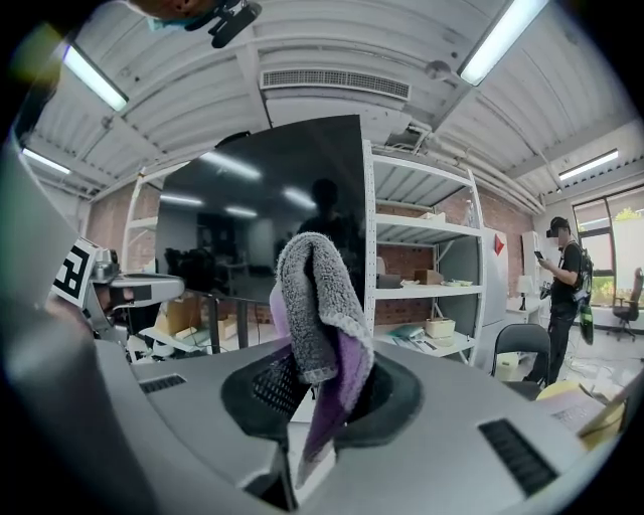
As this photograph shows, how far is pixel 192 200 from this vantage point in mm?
610

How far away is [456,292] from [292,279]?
1.223 meters

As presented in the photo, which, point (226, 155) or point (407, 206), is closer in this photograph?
point (226, 155)

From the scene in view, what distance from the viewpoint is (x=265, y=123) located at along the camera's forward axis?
1.346m

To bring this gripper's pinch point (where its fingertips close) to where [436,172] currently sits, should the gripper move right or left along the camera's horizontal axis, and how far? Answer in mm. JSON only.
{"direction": "right", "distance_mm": 857}

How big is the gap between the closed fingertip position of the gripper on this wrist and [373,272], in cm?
78.2

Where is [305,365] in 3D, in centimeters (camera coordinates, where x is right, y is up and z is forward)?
(-1.2, -6.0, 7.5)

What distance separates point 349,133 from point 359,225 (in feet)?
1.187

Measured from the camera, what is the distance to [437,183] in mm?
1074

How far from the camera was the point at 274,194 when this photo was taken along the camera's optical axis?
0.519m

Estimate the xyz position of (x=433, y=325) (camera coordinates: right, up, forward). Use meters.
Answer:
(0.860, -0.534, 1.014)

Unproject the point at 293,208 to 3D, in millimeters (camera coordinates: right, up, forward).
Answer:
(-115, 175, 503)

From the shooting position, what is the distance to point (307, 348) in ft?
0.252

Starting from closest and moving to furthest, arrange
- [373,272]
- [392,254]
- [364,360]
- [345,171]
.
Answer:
[364,360] → [345,171] → [373,272] → [392,254]

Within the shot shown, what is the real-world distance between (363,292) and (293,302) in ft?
1.381

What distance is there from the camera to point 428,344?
905 millimetres

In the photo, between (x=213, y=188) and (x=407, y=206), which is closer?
(x=213, y=188)

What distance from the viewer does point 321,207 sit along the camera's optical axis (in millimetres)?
485

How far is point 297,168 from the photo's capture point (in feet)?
1.641

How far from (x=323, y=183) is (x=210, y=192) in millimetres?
552

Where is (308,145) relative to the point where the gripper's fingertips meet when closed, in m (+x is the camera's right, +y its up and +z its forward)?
(-0.061, 0.486, 0.387)

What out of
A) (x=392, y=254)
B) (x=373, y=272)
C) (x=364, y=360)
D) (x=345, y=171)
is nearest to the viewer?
(x=364, y=360)

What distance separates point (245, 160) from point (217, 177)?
0.167 m

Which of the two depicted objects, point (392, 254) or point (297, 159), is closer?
point (297, 159)

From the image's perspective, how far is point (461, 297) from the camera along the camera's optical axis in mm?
1168

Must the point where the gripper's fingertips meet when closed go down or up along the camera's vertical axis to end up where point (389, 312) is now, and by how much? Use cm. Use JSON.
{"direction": "down", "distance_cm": 51.9}

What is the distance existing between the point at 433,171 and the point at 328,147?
964mm
